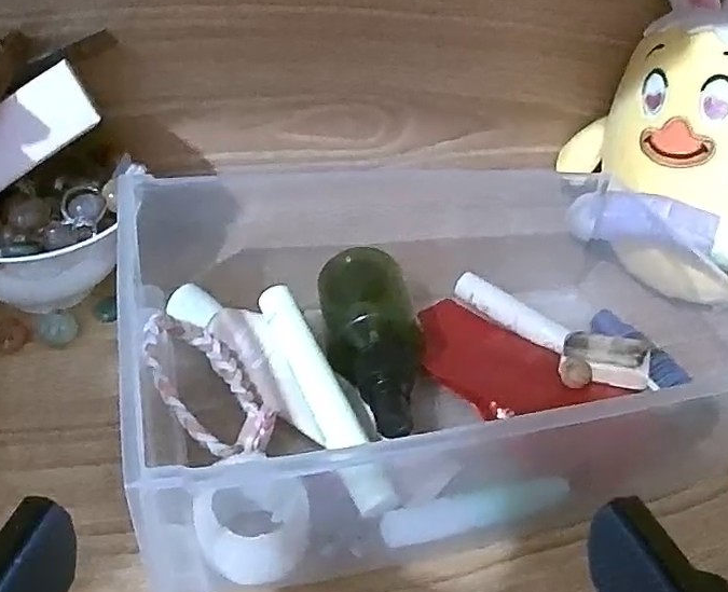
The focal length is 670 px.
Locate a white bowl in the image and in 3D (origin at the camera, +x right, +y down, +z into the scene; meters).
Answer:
(32, 272), at (-0.143, -0.011, 0.262)

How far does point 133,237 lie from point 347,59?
192mm

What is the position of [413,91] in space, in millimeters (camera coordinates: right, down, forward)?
(31, -124, 389)

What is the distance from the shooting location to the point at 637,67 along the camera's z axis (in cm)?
37.4

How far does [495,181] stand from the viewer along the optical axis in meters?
0.32

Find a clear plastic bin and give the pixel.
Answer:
(448, 487)

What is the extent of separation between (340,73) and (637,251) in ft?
0.63

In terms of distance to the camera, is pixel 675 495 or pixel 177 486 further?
pixel 675 495

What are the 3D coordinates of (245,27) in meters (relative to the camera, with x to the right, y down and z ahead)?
(-0.063, -0.146, 0.335)

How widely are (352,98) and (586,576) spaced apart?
28.4 centimetres

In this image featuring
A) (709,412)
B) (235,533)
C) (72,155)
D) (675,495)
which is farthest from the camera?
(72,155)

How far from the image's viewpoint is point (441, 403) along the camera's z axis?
0.29m

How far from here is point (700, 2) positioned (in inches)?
13.87

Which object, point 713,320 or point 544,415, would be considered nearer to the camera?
point 544,415

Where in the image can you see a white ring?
[250,525]

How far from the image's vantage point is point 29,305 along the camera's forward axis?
11.17 inches

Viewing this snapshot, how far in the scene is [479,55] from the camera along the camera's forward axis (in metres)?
0.39

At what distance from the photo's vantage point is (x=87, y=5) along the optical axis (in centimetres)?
29.8

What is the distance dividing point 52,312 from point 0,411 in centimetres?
5.8

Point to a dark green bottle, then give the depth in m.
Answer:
(374, 331), 0.268 m

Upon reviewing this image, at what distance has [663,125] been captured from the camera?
0.34m
